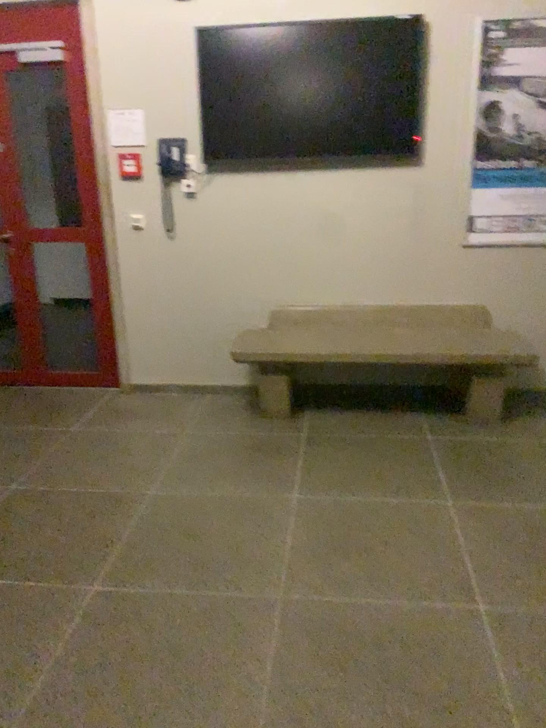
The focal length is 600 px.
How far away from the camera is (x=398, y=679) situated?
1.77 m

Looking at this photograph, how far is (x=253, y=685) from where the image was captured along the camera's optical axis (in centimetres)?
176

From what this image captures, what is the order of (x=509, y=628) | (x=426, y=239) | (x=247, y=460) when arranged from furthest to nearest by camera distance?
(x=426, y=239) > (x=247, y=460) > (x=509, y=628)

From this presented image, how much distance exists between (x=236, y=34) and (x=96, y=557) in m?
2.82

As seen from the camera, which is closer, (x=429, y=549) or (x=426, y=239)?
(x=429, y=549)

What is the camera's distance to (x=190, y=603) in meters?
2.11

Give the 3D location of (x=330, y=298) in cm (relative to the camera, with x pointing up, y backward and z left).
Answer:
(36, -382, -37)

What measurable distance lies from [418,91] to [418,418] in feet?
6.12

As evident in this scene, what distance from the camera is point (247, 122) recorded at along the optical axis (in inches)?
138

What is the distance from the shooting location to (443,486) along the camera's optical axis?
2.81 metres

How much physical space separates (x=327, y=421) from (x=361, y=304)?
2.56 feet

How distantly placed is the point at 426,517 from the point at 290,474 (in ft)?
2.30

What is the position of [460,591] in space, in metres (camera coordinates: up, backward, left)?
(-0.83, -2.12, -0.67)

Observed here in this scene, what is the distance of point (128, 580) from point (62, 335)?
2418mm

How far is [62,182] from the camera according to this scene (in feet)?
12.9

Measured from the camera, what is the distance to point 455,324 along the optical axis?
3627 mm

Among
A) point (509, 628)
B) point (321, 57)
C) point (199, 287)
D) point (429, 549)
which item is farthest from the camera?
point (199, 287)

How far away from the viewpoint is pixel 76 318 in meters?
4.22

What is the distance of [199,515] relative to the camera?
2.64 m

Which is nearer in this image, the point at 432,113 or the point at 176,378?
the point at 432,113

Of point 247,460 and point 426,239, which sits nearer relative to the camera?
point 247,460

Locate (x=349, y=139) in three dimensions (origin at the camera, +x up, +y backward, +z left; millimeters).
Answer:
(1240, -3453, -446)

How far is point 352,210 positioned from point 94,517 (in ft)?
7.46
